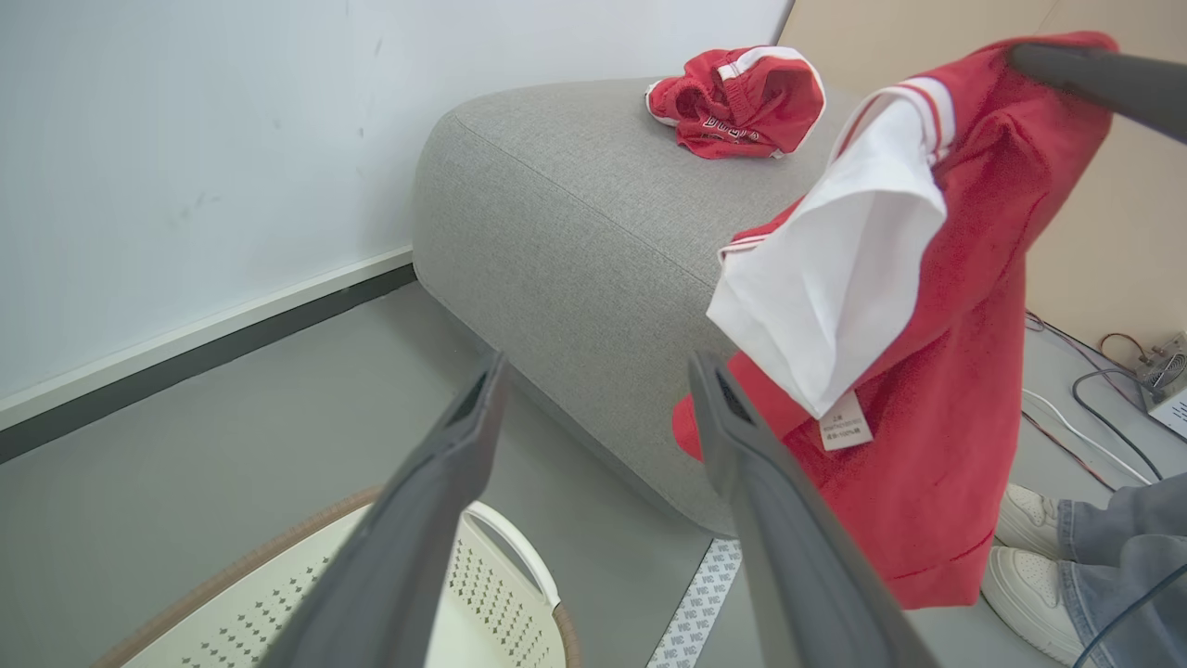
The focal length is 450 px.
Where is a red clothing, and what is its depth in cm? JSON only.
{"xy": [744, 103], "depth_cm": 44.4}
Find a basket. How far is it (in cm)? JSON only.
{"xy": [501, 624], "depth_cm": 40.9}
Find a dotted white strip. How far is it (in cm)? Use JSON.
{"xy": [682, 643], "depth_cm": 47.2}
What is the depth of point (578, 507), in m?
0.552
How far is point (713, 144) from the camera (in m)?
0.470
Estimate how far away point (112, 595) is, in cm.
37.2
